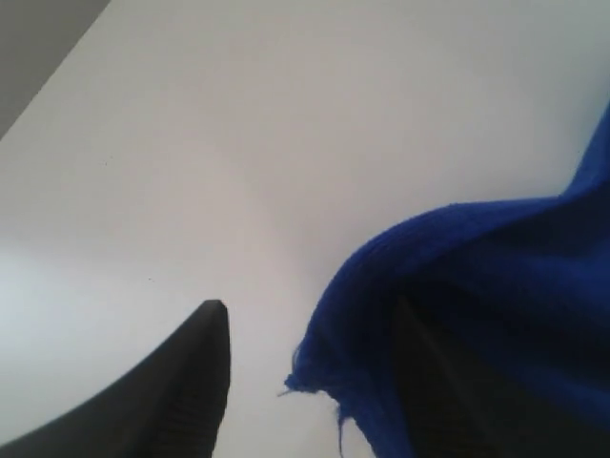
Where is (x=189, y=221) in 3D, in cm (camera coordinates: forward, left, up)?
(24.5, 6.0, -0.7)

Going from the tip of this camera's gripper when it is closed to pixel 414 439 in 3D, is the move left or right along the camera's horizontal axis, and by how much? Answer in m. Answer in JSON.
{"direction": "right", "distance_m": 0.022}

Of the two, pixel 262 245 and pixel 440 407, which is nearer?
pixel 440 407

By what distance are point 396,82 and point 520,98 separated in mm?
51

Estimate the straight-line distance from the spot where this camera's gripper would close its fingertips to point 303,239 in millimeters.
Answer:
86

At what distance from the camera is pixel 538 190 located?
15.9cm

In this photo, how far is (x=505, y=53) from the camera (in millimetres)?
180

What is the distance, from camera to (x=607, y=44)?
161mm

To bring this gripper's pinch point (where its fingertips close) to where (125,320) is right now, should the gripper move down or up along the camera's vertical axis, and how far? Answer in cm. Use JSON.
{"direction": "down", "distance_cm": 2.7}

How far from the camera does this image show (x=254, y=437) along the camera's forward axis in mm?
187

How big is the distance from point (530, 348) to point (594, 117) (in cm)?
7.8

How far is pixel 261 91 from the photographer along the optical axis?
0.801 ft

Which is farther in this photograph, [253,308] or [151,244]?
[151,244]

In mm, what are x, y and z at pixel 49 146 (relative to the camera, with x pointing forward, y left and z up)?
(347, 186, 45)

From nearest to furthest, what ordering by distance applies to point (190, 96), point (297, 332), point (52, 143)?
point (297, 332)
point (190, 96)
point (52, 143)

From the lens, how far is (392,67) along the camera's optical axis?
0.205 meters

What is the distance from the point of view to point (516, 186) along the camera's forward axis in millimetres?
163

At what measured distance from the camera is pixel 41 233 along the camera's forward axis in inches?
12.45

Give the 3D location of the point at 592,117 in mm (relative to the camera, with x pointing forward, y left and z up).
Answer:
(157, -96, 30)

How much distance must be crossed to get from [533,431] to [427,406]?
0.093ft

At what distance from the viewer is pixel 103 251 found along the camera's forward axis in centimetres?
27.5

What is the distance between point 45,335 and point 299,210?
182mm

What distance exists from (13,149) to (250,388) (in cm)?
30.0

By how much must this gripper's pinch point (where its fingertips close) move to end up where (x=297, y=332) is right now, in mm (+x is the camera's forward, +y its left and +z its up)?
(71, 4, -19)

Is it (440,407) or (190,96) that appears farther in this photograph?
(190,96)

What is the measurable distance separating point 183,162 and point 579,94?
0.189 m

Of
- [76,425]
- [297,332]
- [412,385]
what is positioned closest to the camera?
[76,425]
